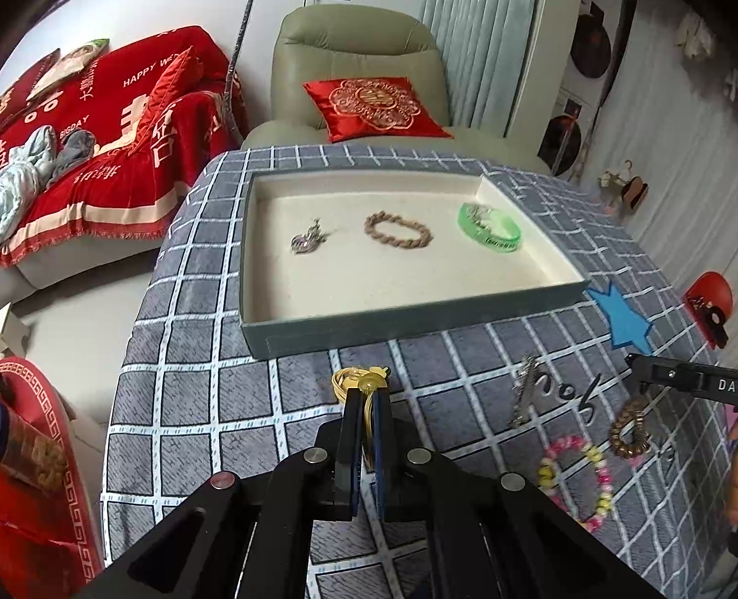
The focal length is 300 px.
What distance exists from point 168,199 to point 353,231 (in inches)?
28.32

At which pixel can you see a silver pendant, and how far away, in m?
(308,241), 0.247 m

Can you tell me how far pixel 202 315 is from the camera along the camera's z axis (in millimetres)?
192

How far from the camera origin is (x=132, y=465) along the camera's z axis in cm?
10.9

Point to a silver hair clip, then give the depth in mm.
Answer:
(523, 396), 172 mm

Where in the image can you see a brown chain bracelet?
(398, 230)

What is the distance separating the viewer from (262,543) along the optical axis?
4.1cm

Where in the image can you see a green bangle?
(489, 228)

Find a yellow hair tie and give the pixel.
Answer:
[361, 377]

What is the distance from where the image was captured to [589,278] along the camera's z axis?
221mm

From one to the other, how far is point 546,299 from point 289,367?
0.206m

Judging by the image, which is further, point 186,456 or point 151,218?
point 151,218

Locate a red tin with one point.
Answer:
(38,518)

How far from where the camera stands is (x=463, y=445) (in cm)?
14.8

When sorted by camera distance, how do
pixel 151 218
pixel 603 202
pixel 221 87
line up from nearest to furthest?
pixel 151 218 < pixel 221 87 < pixel 603 202

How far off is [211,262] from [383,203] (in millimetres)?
188

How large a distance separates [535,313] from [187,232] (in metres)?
0.332

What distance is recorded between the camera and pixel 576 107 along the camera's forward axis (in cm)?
131.5

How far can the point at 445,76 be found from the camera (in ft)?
3.657

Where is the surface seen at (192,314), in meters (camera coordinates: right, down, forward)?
(-0.129, 0.009, 0.191)

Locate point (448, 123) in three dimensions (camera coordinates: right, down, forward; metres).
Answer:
(0.369, -0.831, 1.194)

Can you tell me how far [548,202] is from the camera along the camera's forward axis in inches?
16.74

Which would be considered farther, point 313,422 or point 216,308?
point 216,308
